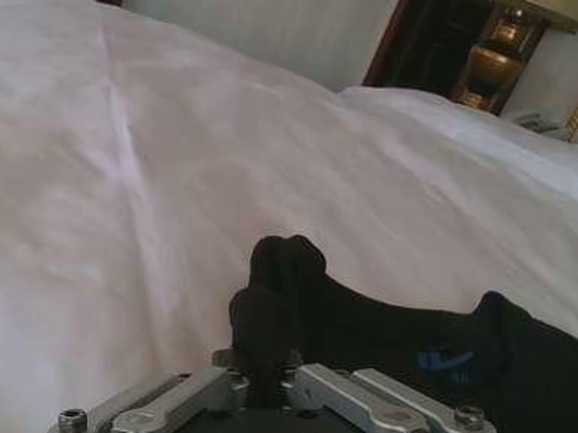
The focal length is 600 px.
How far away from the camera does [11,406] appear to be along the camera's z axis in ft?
0.55

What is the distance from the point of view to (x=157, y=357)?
213 millimetres

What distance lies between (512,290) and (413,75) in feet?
10.84

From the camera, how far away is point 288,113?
29.90 inches

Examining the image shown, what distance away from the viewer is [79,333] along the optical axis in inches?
8.21

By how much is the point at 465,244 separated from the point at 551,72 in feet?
7.18

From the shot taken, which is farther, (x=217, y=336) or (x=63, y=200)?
(x=63, y=200)

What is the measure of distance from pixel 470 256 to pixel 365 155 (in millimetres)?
231

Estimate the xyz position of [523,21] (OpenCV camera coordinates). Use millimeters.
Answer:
(882, -742, 2377)

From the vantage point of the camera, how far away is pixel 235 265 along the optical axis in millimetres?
302

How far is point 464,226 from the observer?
595 mm

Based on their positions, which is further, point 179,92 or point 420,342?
point 179,92

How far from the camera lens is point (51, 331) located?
0.20 metres

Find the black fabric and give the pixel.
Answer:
(548, 366)

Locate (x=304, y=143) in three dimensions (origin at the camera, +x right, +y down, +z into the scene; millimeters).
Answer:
(16, -78, 649)

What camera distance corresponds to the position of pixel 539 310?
46.0cm

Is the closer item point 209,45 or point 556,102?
point 209,45

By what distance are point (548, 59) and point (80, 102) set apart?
7.934 feet
